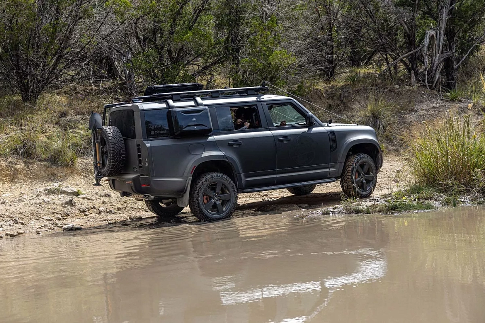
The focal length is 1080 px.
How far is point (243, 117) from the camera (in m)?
17.02
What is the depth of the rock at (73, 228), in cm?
1632.8
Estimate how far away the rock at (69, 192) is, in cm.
1885.9
